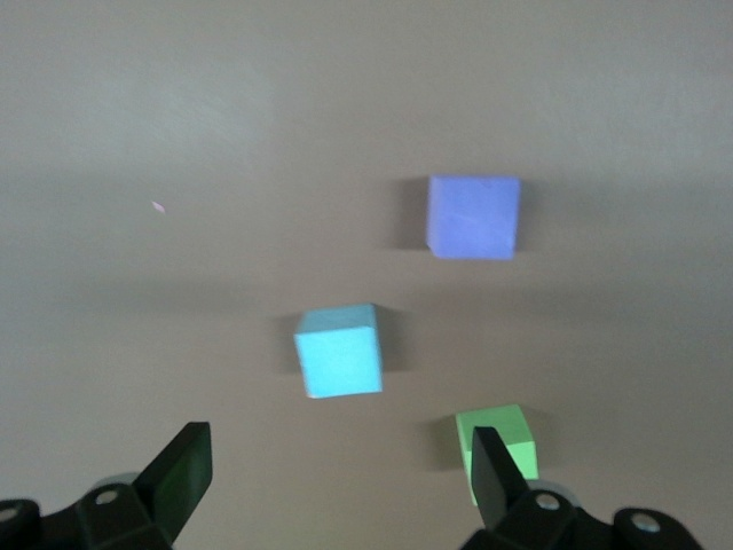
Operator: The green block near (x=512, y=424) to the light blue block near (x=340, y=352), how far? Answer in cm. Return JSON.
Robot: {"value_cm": 18.1}
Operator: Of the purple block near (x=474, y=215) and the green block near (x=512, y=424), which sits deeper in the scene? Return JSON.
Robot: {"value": "green block"}
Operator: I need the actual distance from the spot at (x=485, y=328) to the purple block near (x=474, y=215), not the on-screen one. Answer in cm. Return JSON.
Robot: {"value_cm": 13.1}
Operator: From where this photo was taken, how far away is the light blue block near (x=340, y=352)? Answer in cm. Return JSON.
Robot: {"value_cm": 36.4}
